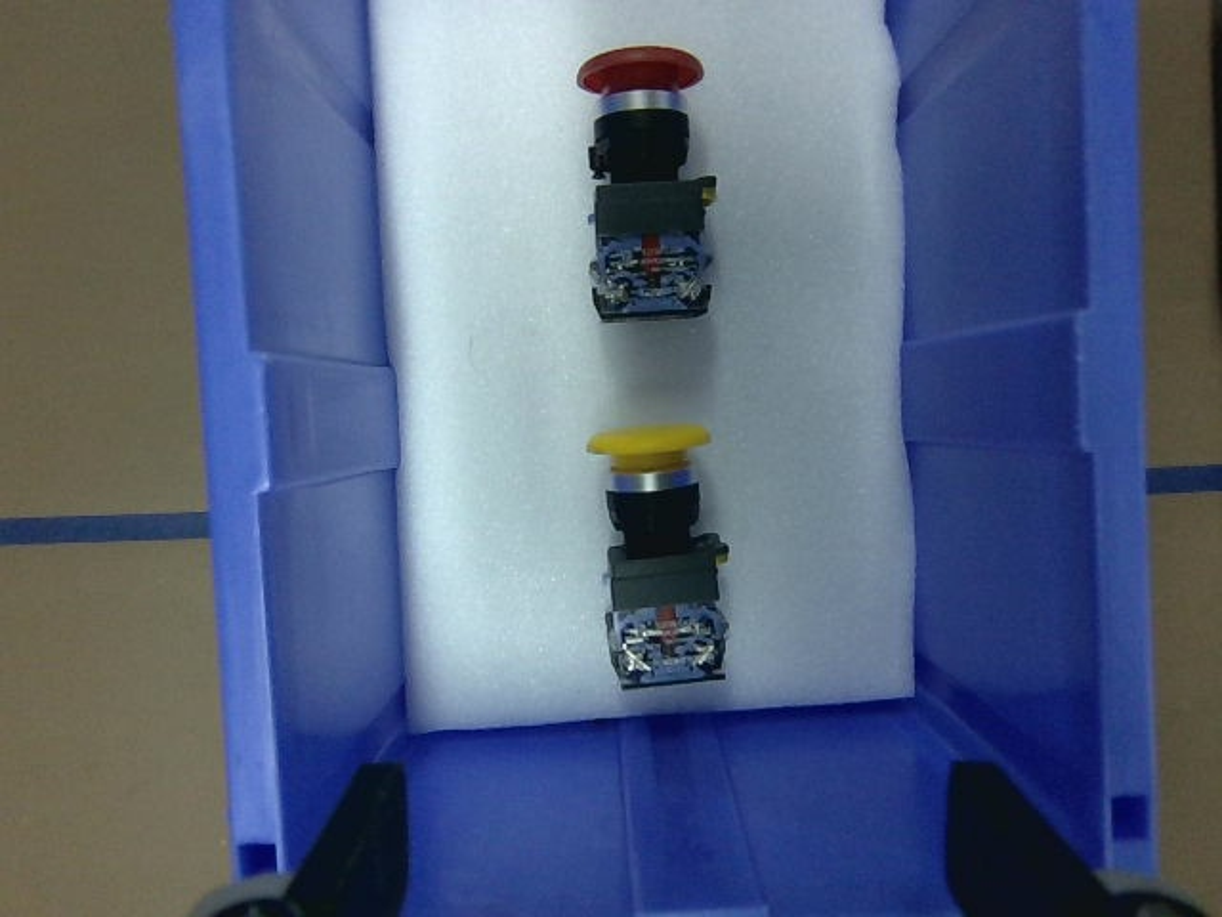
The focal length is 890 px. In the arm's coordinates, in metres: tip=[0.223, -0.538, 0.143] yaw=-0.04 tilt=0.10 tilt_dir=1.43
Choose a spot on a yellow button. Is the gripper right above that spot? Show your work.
Yellow button: pixel (655, 554)
Spot straight below the gripper: (656, 647)
Offset right in the image ≈ 0.000 m
Offset up in the image ≈ 0.027 m
Image right, in the arm's axes = (cos(yaw), sin(yaw)) = (cos(-0.04), sin(-0.04)) = (0.999, -0.040)
Image up, in the arm's axes = (-sin(yaw), cos(yaw)) = (0.040, 0.999)
Move = offset right · image right + offset up · image up = 0.000 · (0.999, -0.040) + 0.027 · (0.040, 0.999) = (0.001, 0.027) m
Target = tip + move = (0.223, -0.538) + (0.001, 0.027) = (0.224, -0.511) m
Distance to move = √(0.001² + 0.027²) = 0.027 m
Lined up (within 0.02 m)? 0.027 ≥ 0.02, so no
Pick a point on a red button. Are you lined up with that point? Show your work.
Red button: pixel (648, 182)
Spot straight below the gripper: (656, 647)
Offset right in the image ≈ -0.001 m
Offset up in the image ≈ 0.139 m
Image right, in the arm's axes = (cos(yaw), sin(yaw)) = (cos(-0.04), sin(-0.04)) = (0.999, -0.040)
Image up, in the arm's axes = (-sin(yaw), cos(yaw)) = (0.040, 0.999)
Move = offset right · image right + offset up · image up = -0.001 · (0.999, -0.040) + 0.139 · (0.040, 0.999) = (0.005, 0.139) m
Target = tip + move = (0.223, -0.538) + (0.005, 0.139) = (0.228, -0.399) m
Distance to move = √(0.005² + 0.139²) = 0.139 m
Lined up (within 0.02 m)? 0.139 ≥ 0.02, so no
